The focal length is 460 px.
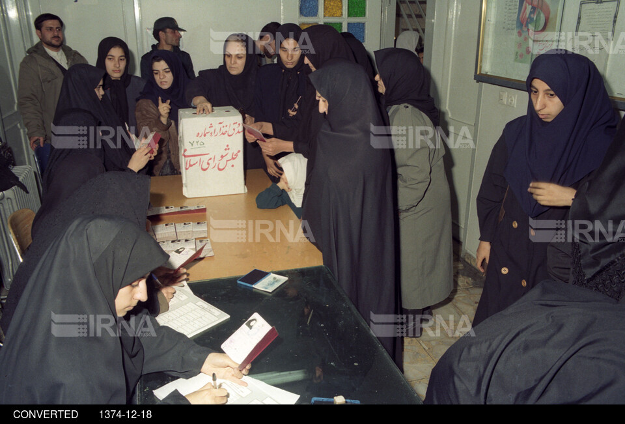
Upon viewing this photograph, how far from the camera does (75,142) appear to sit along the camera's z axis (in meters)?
2.26

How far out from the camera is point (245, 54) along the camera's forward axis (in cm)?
352

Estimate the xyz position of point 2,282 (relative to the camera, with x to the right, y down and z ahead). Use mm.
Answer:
(-2074, 475, 3109)

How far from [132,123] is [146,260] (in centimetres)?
332

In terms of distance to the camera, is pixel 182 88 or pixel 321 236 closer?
pixel 321 236

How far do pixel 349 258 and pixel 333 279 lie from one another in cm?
28

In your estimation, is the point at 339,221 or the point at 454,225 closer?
the point at 339,221

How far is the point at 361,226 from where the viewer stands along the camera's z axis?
6.64 ft

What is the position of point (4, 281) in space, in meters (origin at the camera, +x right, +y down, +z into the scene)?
(-2.12, 0.48, 3.19)

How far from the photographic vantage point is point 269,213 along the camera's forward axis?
2381 millimetres

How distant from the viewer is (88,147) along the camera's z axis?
7.48ft

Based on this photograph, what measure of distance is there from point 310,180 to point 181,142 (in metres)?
0.76

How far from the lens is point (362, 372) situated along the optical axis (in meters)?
1.27

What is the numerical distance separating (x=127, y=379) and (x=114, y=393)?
0.10 metres

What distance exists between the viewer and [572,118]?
1817 millimetres

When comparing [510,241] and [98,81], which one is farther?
[98,81]

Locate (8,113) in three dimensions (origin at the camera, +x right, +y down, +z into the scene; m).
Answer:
(-2.63, -0.85, 4.00)

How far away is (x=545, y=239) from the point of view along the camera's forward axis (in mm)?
1922

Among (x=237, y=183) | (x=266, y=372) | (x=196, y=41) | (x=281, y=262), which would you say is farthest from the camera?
(x=196, y=41)

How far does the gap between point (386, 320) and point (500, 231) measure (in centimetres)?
66

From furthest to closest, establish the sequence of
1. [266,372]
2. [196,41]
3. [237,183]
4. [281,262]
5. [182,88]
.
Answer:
[196,41] → [182,88] → [237,183] → [281,262] → [266,372]

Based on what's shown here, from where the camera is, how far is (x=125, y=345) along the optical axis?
124 cm

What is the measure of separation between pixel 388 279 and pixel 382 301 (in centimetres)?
11
